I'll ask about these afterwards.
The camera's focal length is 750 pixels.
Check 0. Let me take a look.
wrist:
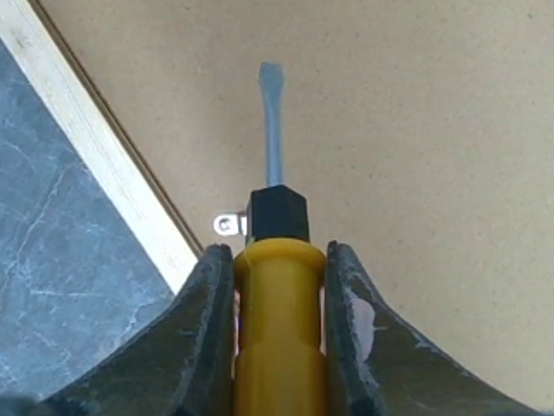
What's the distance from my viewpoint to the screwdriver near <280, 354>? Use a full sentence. In this image, the depth of the screwdriver near <280, 354> is roughly 11.4 centimetres.
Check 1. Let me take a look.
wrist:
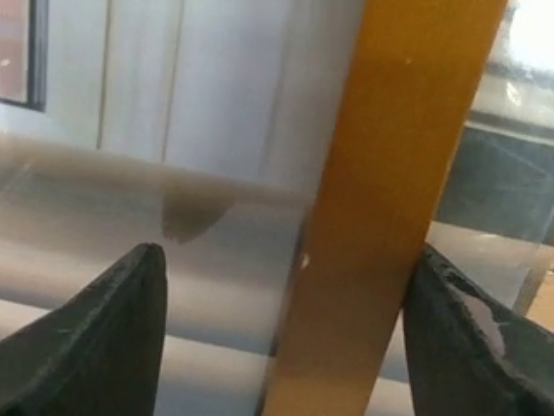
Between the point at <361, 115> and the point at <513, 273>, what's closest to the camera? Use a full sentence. Between the point at <361, 115> and the point at <513, 273>, the one closer to the camera is the point at <361, 115>.
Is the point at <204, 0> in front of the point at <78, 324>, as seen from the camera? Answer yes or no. No
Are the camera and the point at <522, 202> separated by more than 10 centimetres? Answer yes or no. Yes
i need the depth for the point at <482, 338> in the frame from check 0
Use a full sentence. From the lens, the point at <482, 338> in the frame from check 0 is about 30.2 centimetres away.
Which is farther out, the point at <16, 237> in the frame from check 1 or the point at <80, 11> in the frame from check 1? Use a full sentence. Checking the point at <16, 237> in the frame from check 1 against the point at <80, 11> in the frame from check 1, the farther from the camera turns out to be the point at <16, 237> in the frame from check 1.
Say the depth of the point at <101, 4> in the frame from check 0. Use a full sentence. The distance from the camera to the point at <101, 4> in the frame from check 0 is 25.5 centimetres.
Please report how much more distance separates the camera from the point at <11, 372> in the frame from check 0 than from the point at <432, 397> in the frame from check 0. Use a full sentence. Compared with the point at <432, 397> in the frame from check 0, the point at <11, 372> in the frame from check 0 is farther from the lens by 23.3 centimetres.
